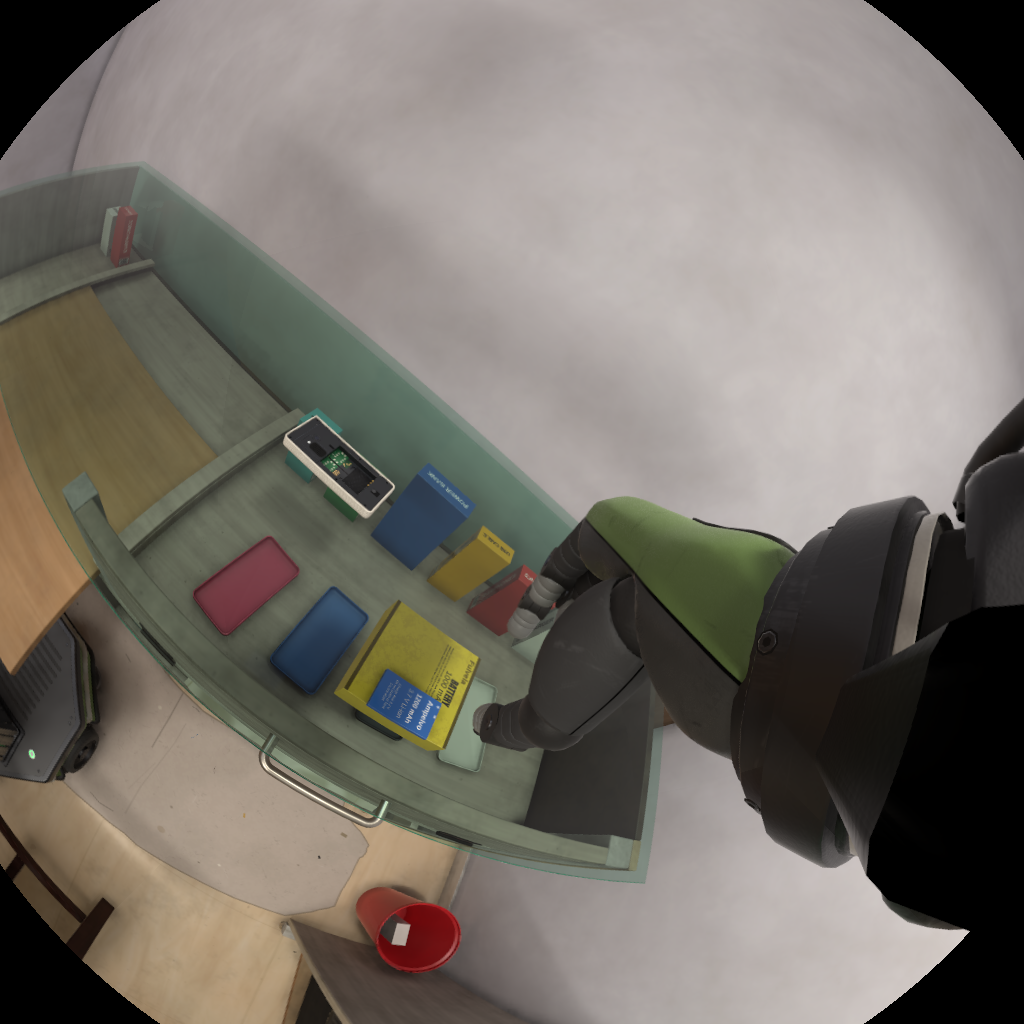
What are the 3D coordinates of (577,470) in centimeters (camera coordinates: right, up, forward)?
(10.7, 6.8, 60.3)

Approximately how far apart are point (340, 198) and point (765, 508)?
2.904 ft

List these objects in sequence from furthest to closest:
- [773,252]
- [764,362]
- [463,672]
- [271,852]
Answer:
1. [271,852]
2. [764,362]
3. [773,252]
4. [463,672]

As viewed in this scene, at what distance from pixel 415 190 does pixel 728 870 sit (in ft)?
4.24

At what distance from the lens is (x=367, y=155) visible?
36.5 cm

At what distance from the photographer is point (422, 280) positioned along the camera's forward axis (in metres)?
0.48

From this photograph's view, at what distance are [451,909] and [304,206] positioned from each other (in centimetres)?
185.1

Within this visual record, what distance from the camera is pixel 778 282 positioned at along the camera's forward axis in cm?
34.8

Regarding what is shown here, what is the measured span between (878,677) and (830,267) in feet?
2.01

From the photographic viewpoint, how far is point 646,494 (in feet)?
1.94

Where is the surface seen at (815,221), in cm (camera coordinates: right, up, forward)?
(40.9, 39.2, 27.3)

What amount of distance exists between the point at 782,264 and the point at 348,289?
665 millimetres

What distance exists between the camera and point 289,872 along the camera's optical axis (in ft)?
1.89

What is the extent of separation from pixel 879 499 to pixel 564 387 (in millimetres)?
620

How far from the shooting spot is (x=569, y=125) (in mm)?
300

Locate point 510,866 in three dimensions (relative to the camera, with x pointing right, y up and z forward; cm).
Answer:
(-0.4, -105.2, 75.8)

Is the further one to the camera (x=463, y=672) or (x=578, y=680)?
(x=463, y=672)

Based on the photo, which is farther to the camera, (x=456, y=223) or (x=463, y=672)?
(x=456, y=223)

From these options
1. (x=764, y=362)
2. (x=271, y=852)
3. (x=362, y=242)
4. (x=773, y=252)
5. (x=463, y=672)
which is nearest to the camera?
(x=463, y=672)

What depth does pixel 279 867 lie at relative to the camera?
0.57 m

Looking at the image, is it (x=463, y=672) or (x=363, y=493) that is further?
(x=363, y=493)

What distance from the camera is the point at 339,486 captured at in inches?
13.03

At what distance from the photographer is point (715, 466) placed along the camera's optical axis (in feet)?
1.74
